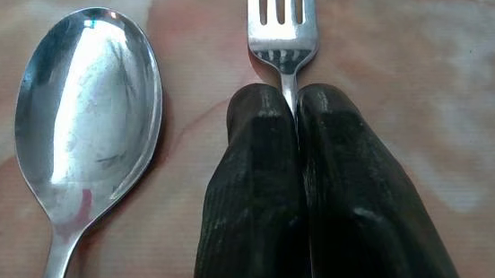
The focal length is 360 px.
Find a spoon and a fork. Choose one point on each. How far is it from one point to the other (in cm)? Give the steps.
Spoon: at (89, 117), depth ≈ 10.1 cm
Fork: at (283, 38), depth ≈ 12.6 cm
Offset in the image plane ≈ 6.3 cm
Depth offset = 12.6 - 10.1 = 2.5 cm
Straight-line distance = sqrt(offset in the image plane^2 + depth offset^2) = sqrt(6.3^2 + 2.5^2) = 6.8 cm
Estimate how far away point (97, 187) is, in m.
0.092
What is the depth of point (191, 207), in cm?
9.5
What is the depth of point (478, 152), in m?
0.104
